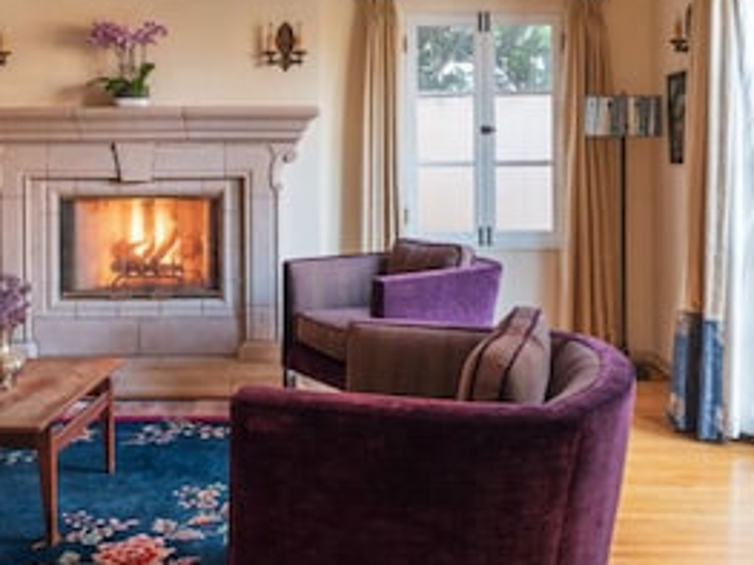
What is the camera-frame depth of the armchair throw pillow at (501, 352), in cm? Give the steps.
Edge pixels: (518, 306), (518, 404)
Physical span across the line of sight ≈ 20.6 cm
Apparent span = 404 − 306 = 98 px
Focal length ≈ 870 px
Distance = focal length × physical span / apparent span = 870 × 20.6 / 98 = 182.9 cm
